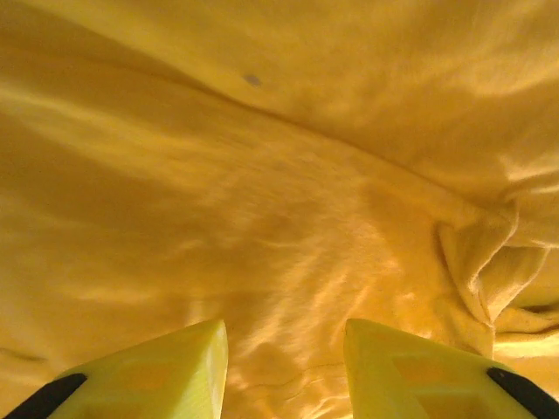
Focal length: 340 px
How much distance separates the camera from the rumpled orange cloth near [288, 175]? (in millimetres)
108 millimetres.
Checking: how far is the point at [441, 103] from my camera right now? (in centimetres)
9.8 centimetres.
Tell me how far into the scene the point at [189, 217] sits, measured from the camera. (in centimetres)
10.9 centimetres.
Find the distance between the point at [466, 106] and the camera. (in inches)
3.9 inches.
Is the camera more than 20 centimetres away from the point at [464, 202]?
No.
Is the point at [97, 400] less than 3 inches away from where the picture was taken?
Yes.
